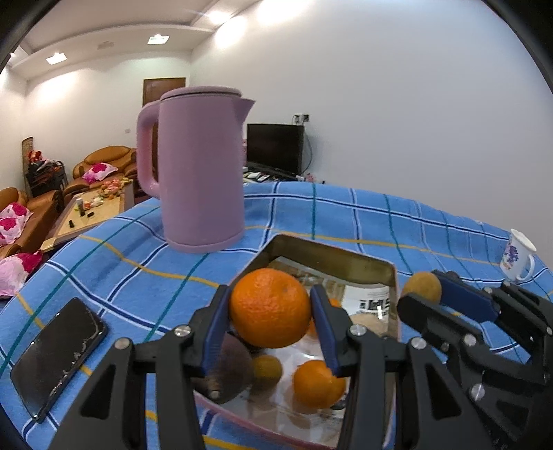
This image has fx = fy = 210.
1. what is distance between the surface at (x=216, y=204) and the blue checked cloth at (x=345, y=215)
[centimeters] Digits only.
22.8
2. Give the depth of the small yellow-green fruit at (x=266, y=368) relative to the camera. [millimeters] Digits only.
130
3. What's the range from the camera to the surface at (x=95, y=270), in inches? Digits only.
7.9
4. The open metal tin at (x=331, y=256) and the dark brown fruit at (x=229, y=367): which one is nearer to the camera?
dark brown fruit
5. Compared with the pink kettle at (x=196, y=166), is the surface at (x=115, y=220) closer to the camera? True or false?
false
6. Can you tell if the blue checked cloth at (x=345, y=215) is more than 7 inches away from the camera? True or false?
true
